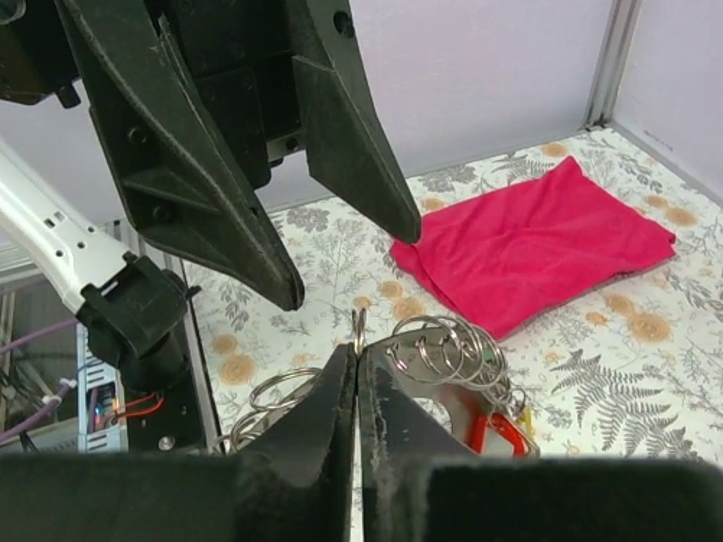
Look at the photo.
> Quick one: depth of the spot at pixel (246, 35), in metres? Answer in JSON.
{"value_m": 0.200}
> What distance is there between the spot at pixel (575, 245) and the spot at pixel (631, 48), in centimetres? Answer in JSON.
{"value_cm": 40.2}
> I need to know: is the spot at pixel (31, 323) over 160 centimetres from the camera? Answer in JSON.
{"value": false}
